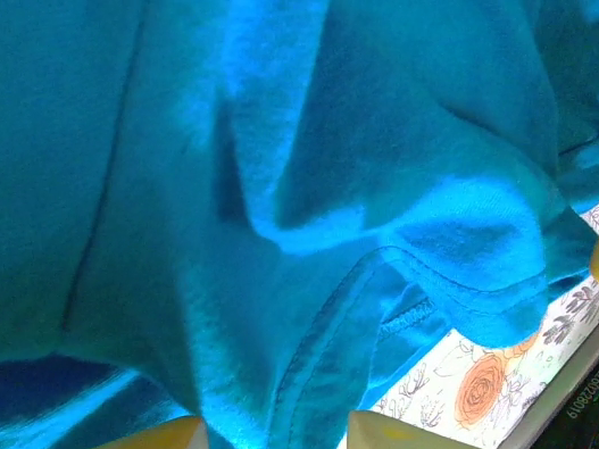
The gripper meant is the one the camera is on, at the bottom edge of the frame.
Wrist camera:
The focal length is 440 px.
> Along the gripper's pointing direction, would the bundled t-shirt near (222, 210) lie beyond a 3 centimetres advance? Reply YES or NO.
NO
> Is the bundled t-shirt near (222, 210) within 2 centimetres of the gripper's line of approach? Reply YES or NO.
NO
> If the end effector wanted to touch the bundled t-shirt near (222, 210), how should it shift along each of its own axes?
left 1.1 centimetres; up 4.4 centimetres; forward 1.7 centimetres
